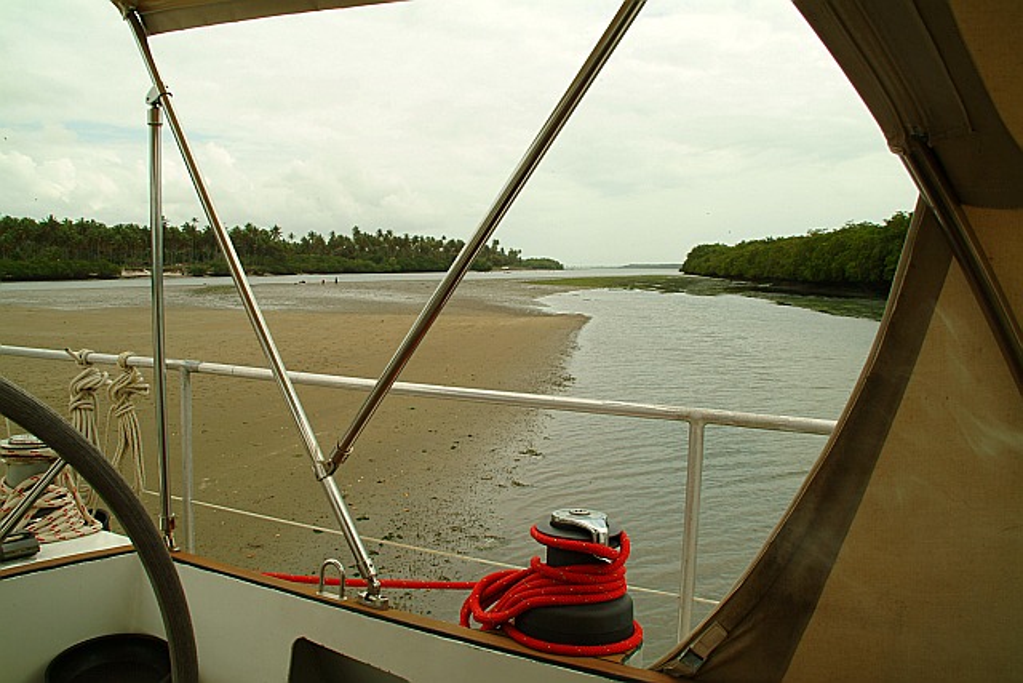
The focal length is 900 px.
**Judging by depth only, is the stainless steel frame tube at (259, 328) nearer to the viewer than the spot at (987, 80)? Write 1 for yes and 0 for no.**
0

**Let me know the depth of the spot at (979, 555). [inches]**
It's 70 in away.

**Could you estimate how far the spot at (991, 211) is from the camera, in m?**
Close to 1.72 m.

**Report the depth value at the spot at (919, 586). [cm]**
That's 180 cm.

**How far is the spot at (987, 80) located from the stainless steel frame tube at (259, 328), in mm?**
It comes to 1618 mm.

